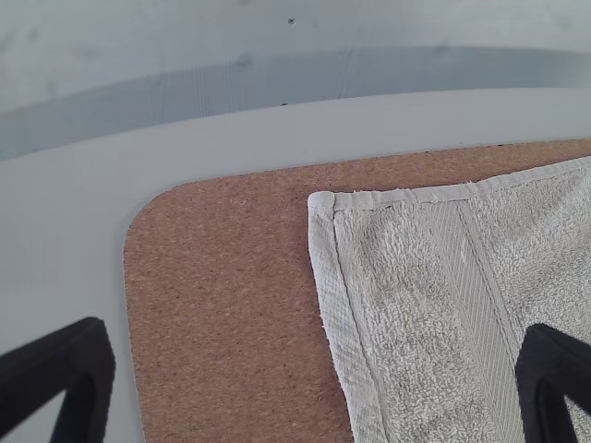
The point at [314, 172] vs the point at [496, 396]: is the first one farther from the camera? Write 1 for yes and 0 for no.

1

Give the depth of the point at [521, 171] relative to the camera. Round it. Reply in plain English.

28 centimetres from the camera.

which is nearer, the point at [229, 300] or the point at [452, 185]
Reply in plain English.

The point at [229, 300] is in front.

